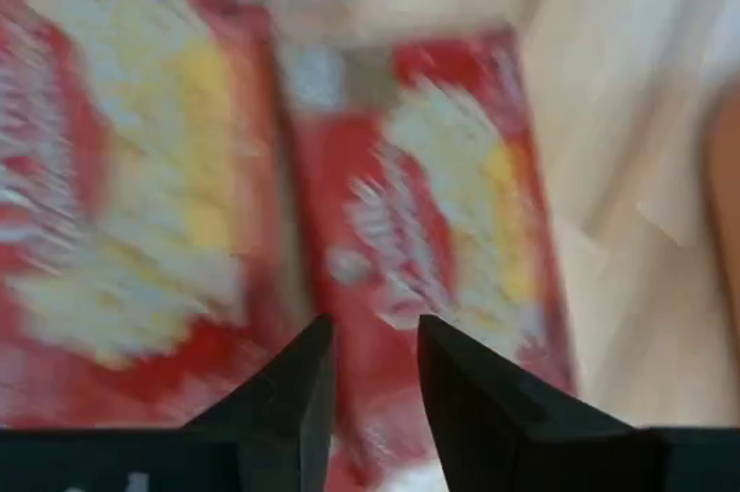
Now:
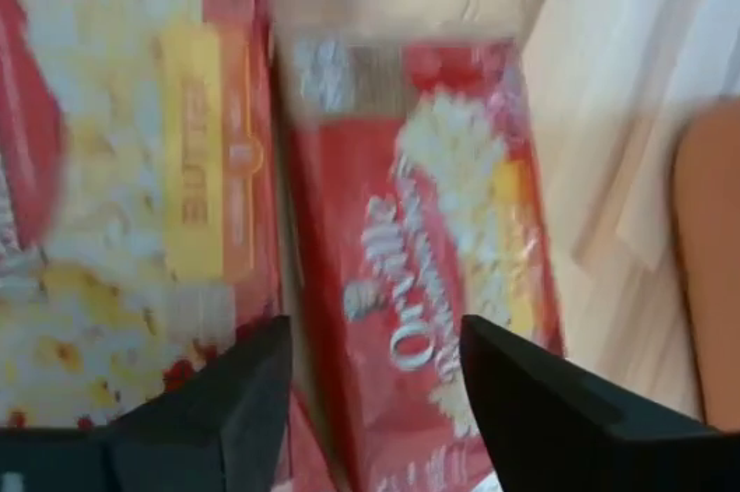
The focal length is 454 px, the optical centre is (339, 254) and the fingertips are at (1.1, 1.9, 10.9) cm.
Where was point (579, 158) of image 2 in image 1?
[591, 137]
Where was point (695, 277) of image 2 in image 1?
[732, 251]
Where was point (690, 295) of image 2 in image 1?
[728, 271]
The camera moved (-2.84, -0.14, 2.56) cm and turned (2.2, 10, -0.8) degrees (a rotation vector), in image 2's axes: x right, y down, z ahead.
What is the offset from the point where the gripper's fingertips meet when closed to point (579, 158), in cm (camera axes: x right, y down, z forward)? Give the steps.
Same point in image 1: (591, 137)
Lens distortion: small
Corrected for the turn = (591, 137) rotated by (-2.2, -10, 0.8) degrees = (495, 166)
Parallax in x = 495 - 579 = -84 px
Pixels from centre = 495 - 339 = 156 px
Depth = (focal length · move right - pixels from centre · move ahead) / parallax = (454 · (-2.84) - 156 · 2.56) / (-84) = (-1289.36 - 399.36) / (-84) = -1688.72 / (-84) = 20.1 cm
Right of the camera = (x - centre x) · depth / focal length = (579 - 339) · 20.1 / 454 = 10.6 cm
Down from the camera = (y - centre y) · depth / focal length = (158 - 254) · 20.1 / 454 = -4.3 cm
Offset = (right, down, depth) - fingertips = (10.6, -4.3, 20.1) - (1.1, 1.9, 10.9) = (9.5, -6.2, 9.2) cm
Would closing now pinch that exact spot? no
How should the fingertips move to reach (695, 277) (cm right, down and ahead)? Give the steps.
Same point in image 1: (732, 251)
Lens distortion: small
Corrected for the turn = (732, 251) rotated by (-2.2, -10, 0.8) degrees = (611, 272)
Parallax in x = 611 - 695 = -84 px
Pixels from centre = 611 - 339 = 272 px
Depth = (focal length · move right - pixels from centre · move ahead) / parallax = (454 · (-2.84) - 272 · 2.56) / (-84) = (-1289.36 - 696.32) / (-84) = -1985.68 / (-84) = 23.6 cm
Right of the camera ≈ 18.8 cm
Down from the camera ≈ 1.2 cm
Offset = (right, down, depth) - fingertips = (18.8, 1.2, 23.6) - (1.1, 1.9, 10.9) = (17.7, -0.7, 12.7) cm
Would closing now pinch that exact spot? no
